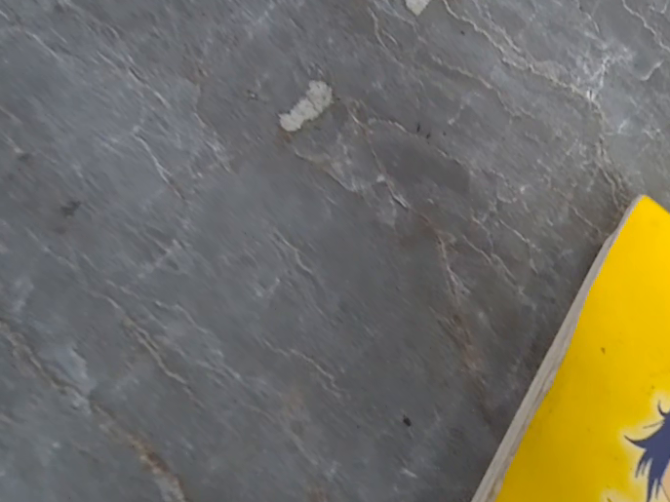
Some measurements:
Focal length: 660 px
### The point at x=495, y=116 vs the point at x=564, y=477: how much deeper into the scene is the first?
4.1 cm

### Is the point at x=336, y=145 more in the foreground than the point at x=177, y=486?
No

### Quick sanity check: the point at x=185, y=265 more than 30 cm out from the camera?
No

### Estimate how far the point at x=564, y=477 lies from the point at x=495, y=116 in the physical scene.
10.0 cm

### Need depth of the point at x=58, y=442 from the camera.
14.8 cm

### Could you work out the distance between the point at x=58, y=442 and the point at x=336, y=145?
9.2 cm

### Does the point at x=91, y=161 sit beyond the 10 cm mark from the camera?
Yes

